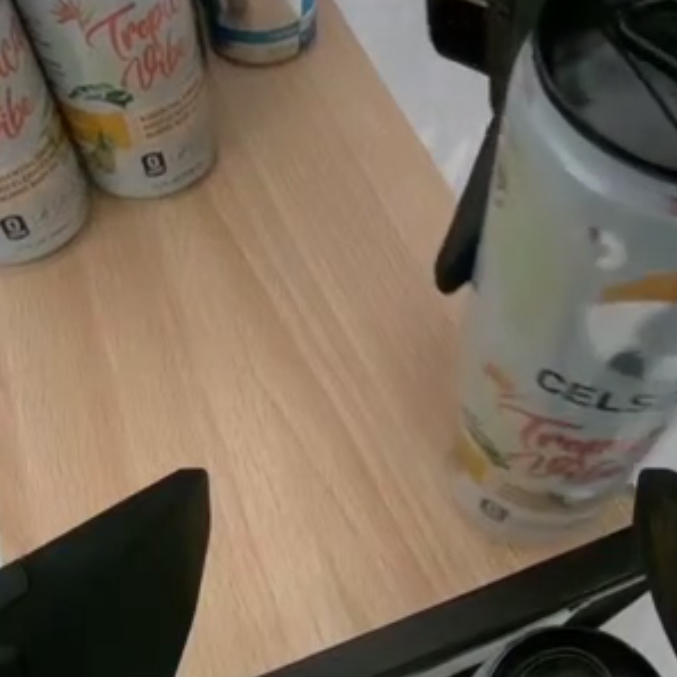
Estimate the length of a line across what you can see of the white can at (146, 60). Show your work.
Physical size ≈ 5.4 cm
Opposite edges: (50, 80), (202, 49)
Apparent size = √((202 − 50)² + (80 − 49)²) = 155 px
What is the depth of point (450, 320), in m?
0.272
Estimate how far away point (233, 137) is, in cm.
32.1
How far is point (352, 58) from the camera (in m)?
0.347
